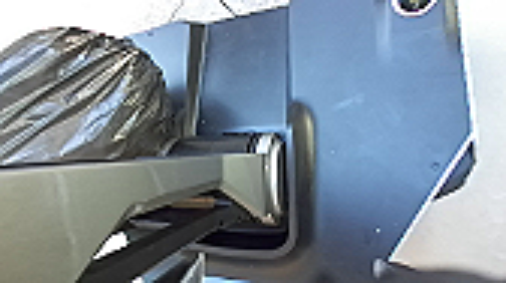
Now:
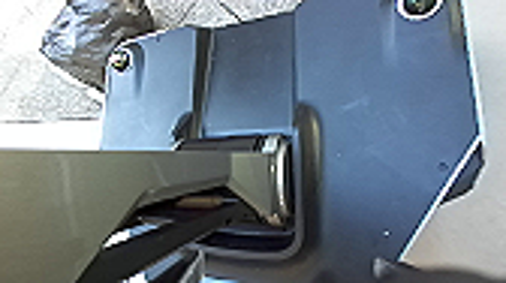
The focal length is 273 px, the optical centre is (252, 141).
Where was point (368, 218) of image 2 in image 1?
[361, 216]
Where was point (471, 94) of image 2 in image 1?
[465, 90]
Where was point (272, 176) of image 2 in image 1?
[266, 175]
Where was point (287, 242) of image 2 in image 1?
[281, 239]
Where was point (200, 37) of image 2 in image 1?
[193, 32]
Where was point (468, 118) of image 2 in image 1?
[461, 116]
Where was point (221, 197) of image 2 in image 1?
[215, 199]
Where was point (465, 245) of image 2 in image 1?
[456, 238]
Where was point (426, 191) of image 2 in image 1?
[417, 190]
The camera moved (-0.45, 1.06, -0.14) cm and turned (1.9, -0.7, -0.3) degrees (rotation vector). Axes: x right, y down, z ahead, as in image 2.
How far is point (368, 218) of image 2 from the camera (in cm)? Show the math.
In image 1: (361, 216)
Lens distortion: small
Corrected for the turn = (361, 216) rotated by (-1.9, 0.7, 0.3) degrees = (366, 227)
Parallax in y = 227 − 218 = 9 px, too small to triangulate
Estimated depth ≈ 36.5 cm
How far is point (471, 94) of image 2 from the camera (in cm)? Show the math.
In image 1: (465, 90)
Lens distortion: small
Corrected for the turn = (465, 90) rotated by (-1.9, 0.7, 0.3) degrees = (469, 100)
Parallax in y = 100 − 94 = 6 px, too small to triangulate
Estimated depth ≈ 34.4 cm
